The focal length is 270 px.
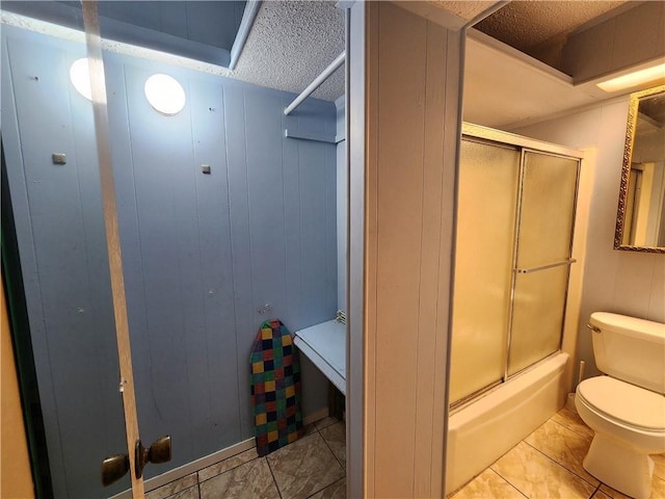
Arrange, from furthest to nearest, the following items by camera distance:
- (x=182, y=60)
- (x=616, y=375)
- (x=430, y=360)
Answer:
(x=616, y=375) > (x=182, y=60) > (x=430, y=360)

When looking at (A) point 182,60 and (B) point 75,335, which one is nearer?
(B) point 75,335

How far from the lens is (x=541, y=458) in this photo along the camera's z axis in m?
1.62

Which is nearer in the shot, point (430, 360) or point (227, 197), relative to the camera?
point (430, 360)

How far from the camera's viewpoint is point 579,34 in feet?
4.68

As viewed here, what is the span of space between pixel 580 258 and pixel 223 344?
2479 millimetres

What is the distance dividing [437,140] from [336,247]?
1.13 meters

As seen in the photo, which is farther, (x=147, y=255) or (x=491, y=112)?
(x=491, y=112)

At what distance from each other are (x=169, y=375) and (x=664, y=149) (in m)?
3.01

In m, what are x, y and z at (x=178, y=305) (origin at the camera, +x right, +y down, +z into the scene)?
(-0.84, 0.30, 1.49)

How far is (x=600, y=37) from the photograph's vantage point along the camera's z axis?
136 cm

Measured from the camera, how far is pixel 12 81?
3.15 ft

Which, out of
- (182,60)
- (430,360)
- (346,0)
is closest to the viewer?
(346,0)

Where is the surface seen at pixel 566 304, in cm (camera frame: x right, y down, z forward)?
(169, 39, 197)

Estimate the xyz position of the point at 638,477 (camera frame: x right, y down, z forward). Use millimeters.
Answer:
(1522, 1134, 1360)

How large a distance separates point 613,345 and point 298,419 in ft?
6.62

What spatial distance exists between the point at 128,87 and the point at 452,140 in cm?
146

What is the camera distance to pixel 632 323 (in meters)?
1.61

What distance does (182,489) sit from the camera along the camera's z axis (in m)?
1.53

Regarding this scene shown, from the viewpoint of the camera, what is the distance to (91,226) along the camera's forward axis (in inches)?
29.7

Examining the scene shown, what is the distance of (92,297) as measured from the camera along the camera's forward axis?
819mm

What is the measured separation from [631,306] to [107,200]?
2686 mm

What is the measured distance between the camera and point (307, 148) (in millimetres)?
1797
